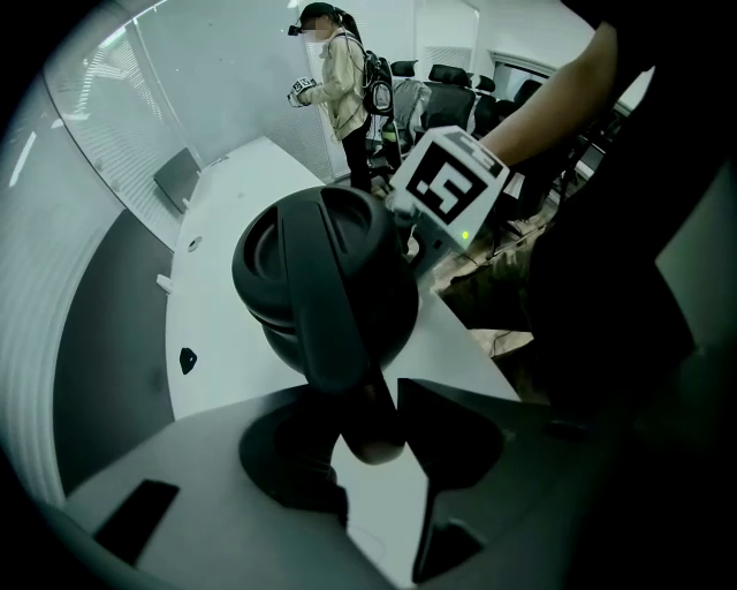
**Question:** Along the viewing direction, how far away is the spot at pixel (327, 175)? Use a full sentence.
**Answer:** The distance between the lens and the spot at pixel (327, 175) is 178.2 centimeters.

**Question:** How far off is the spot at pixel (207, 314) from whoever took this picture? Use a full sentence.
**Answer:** The camera sees the spot at pixel (207, 314) at a depth of 30.9 centimeters.

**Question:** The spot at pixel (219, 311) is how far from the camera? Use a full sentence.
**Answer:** Along the camera's viewing axis, the spot at pixel (219, 311) is 31.0 centimeters out.

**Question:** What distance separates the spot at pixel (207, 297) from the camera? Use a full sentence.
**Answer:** The depth of the spot at pixel (207, 297) is 32.8 centimeters.

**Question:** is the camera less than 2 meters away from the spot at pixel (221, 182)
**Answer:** Yep

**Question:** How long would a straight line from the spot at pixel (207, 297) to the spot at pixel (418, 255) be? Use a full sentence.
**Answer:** The segment joining the spot at pixel (207, 297) and the spot at pixel (418, 255) has a length of 46.2 centimeters.

